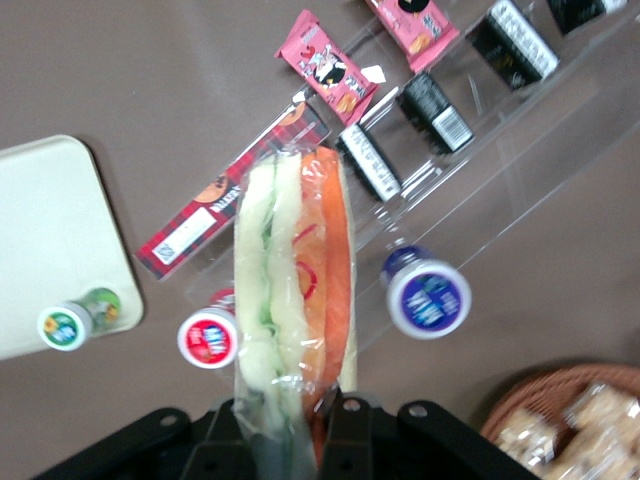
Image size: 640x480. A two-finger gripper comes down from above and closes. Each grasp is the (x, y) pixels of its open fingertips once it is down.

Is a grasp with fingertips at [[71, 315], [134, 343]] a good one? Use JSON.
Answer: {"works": false, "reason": "finger_hits_object"}

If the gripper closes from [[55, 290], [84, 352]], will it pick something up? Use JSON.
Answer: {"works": true}

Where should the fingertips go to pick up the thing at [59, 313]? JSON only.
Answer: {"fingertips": [[60, 293], [95, 344]]}

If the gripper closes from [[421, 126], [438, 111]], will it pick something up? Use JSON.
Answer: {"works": false, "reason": "too_narrow"}

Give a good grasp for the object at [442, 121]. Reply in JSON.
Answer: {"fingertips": [[407, 138], [453, 99]]}

